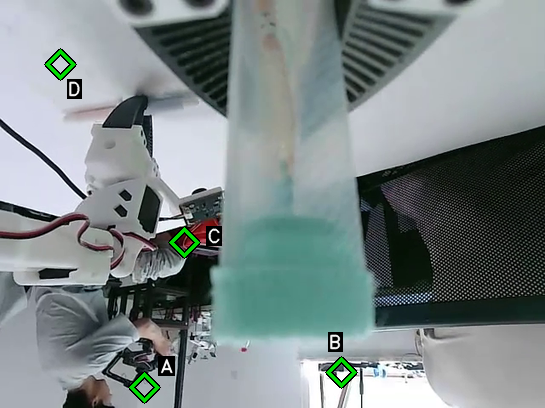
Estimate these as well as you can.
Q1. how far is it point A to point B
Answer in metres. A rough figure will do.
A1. ~1.4 m.

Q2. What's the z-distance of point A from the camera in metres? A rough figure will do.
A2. ~2.8 m.

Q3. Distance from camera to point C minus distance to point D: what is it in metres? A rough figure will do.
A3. ~1.8 m.

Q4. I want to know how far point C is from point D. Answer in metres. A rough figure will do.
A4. ~1.8 m.

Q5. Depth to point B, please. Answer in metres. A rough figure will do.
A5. ~2.4 m.

